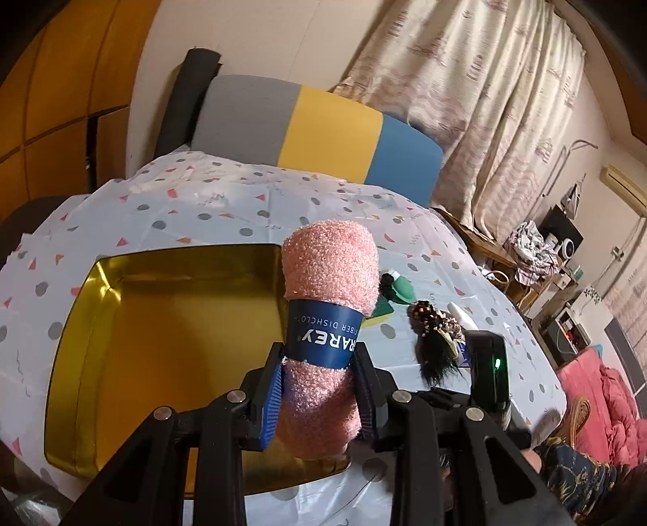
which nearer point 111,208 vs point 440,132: point 111,208
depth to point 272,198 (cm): 61.0
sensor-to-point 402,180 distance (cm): 103.4
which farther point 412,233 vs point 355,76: point 355,76
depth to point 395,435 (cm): 6.3
